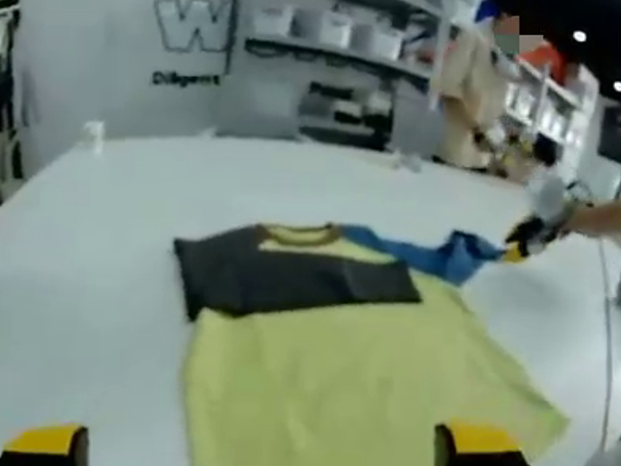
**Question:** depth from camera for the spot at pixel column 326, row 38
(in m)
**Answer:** 2.098

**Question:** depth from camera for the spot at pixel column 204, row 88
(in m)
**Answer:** 2.478

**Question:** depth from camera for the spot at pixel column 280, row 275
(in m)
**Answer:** 0.403

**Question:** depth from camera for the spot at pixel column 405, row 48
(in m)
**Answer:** 2.630

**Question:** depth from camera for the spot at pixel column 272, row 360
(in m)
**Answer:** 0.290

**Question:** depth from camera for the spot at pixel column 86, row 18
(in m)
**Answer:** 1.784

